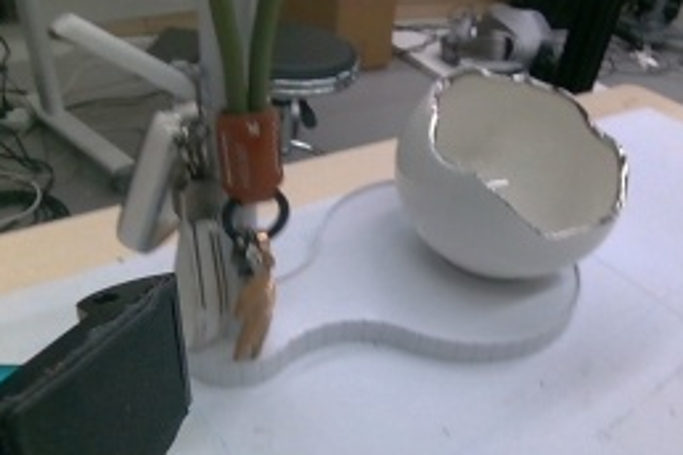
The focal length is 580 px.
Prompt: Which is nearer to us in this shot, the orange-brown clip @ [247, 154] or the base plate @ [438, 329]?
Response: the orange-brown clip

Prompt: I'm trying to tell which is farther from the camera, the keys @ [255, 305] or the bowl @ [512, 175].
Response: the bowl

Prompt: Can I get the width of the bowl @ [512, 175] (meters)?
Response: 0.124 meters

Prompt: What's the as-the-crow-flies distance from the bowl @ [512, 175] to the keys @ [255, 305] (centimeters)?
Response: 20.7 centimeters

